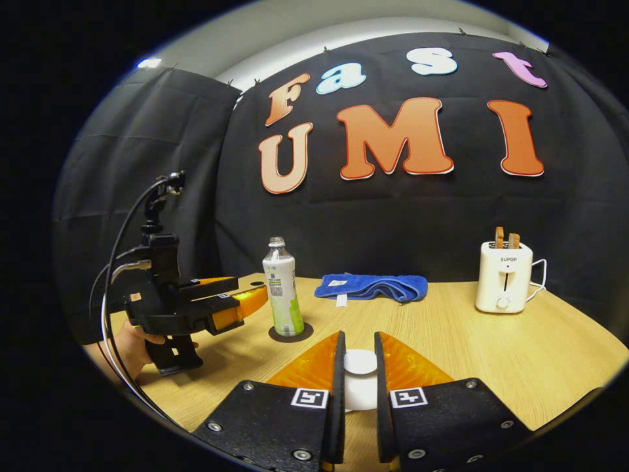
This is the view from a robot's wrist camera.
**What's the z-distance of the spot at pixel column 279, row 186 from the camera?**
83.4 centimeters.

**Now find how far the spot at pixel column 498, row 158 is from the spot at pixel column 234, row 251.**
The distance is about 117.4 centimeters.

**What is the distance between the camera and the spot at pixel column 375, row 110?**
Looks like 57.7 centimeters.

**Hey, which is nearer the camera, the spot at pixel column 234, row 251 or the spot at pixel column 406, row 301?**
That would be the spot at pixel column 406, row 301.

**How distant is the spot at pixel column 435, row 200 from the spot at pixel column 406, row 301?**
Roughly 33.3 centimeters in a straight line.

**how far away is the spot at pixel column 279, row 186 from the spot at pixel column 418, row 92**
About 66.8 centimeters.

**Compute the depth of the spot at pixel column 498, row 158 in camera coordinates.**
I'd estimate 37.1 centimeters.

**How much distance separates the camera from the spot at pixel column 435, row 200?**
Its depth is about 51.5 centimeters.

